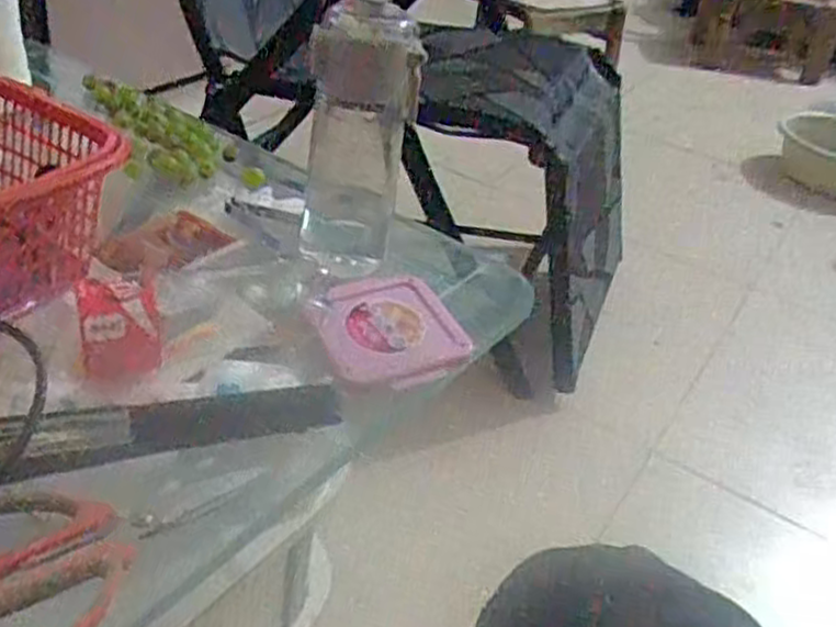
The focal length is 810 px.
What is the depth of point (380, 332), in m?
0.577
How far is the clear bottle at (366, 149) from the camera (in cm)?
63.4
